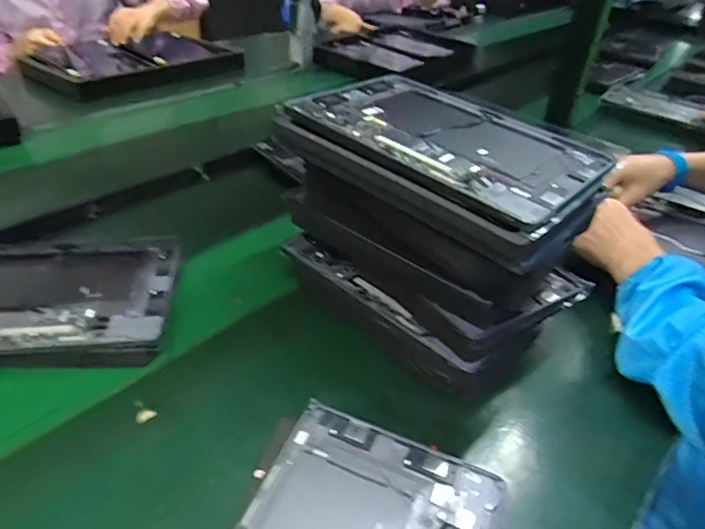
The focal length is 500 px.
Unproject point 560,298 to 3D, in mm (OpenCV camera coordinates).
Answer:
(203, 33, 493)

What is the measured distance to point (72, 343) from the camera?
47.0cm

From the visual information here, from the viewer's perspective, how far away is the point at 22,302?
0.51 meters

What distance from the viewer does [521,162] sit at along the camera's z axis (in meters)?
0.42

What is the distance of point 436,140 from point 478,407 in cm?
24.5

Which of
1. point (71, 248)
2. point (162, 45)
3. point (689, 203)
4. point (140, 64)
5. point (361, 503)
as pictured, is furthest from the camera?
point (162, 45)

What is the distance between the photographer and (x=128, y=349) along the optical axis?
475 millimetres

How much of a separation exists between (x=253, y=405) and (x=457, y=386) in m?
0.19

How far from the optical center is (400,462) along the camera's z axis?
15.71 inches

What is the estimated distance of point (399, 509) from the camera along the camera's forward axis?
0.37 m

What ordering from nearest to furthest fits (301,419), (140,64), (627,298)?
(301,419), (627,298), (140,64)

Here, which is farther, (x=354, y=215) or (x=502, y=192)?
(x=354, y=215)

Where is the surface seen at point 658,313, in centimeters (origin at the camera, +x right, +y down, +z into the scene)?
(27.9, 4.5, 45.9)

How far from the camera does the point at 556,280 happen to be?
52.2cm

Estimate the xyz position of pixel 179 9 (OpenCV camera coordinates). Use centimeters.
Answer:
(-43.5, -64.0, 126.3)

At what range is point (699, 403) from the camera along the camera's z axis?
0.42 m

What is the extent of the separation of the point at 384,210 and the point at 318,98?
155mm

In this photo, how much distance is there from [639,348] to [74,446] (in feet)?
1.65

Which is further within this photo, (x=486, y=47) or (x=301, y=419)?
(x=486, y=47)

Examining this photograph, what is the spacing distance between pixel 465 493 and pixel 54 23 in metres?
1.42

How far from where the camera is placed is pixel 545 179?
403mm

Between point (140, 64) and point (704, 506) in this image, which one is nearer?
point (704, 506)

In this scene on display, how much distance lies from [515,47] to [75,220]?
0.97 meters
